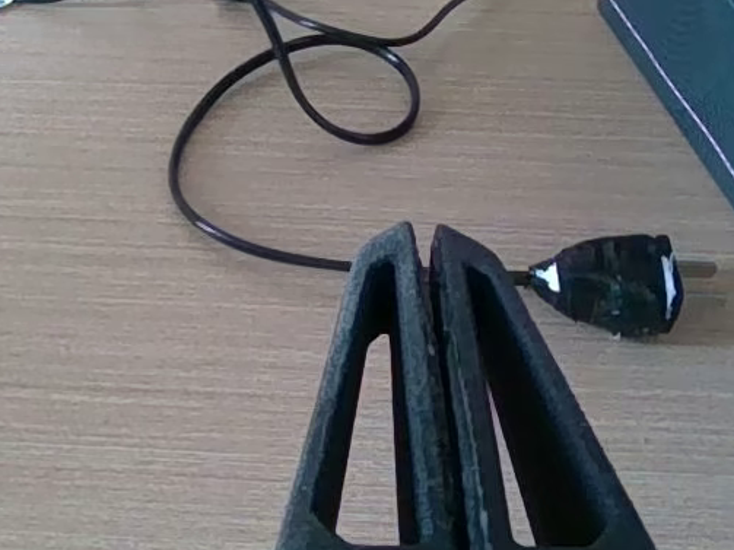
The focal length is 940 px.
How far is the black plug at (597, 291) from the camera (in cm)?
29.6
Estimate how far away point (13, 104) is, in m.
0.372
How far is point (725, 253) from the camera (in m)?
0.327
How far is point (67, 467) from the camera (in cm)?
26.3
